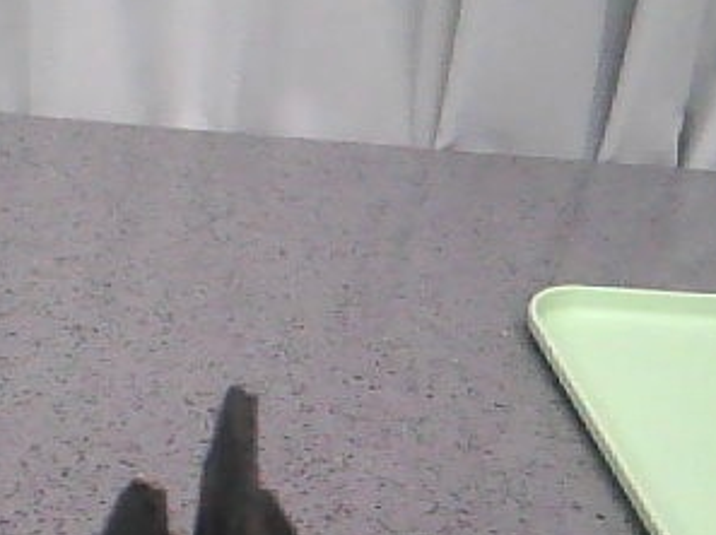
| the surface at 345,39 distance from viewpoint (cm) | 72.8 |
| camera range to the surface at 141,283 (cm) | 55.3 |
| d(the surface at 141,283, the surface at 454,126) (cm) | 28.5 |
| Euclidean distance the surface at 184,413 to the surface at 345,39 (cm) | 33.4 |
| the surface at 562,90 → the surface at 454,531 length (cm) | 40.4 |
